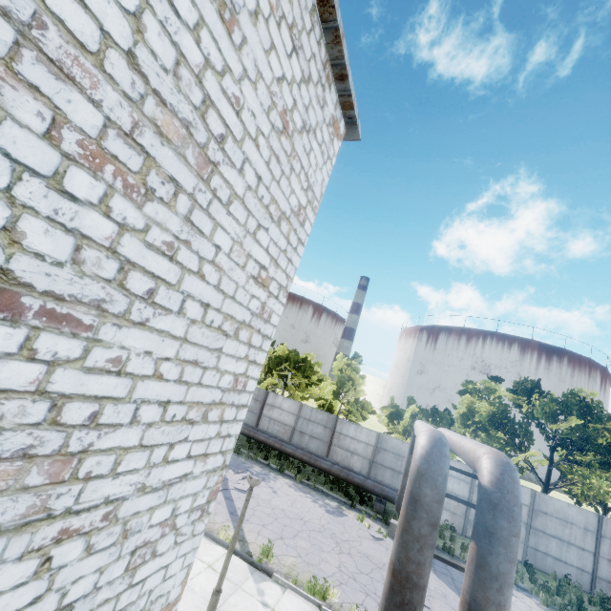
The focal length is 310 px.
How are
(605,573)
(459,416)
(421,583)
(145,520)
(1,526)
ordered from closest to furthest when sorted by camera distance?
(1,526) < (145,520) < (421,583) < (605,573) < (459,416)

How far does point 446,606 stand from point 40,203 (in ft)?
48.5

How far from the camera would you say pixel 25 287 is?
2.21m

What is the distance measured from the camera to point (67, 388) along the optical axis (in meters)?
2.62

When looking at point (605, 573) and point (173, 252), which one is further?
point (605, 573)

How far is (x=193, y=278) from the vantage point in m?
3.67

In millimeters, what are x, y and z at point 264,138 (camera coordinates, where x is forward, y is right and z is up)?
(4355, -578, 2375)

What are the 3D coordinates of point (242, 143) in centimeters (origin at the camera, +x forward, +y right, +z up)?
(395, -82, 209)

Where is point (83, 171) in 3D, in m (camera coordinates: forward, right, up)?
(2.39, -1.74, 1.05)

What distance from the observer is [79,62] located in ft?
7.30

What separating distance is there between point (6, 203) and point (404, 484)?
17351mm

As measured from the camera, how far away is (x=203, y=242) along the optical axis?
3709mm

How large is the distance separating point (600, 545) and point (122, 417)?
77.7ft

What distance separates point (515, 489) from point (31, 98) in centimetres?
694

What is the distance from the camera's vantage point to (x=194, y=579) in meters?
7.63

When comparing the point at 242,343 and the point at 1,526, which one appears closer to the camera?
the point at 1,526

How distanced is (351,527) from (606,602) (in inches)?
479

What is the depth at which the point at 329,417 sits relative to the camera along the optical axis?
21797 millimetres

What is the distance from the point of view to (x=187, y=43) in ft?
9.73

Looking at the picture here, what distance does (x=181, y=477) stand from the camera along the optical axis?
426cm

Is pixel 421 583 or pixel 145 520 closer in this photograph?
pixel 145 520

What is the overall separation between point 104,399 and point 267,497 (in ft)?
43.9

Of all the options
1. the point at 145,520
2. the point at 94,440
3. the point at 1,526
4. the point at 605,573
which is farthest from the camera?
the point at 605,573
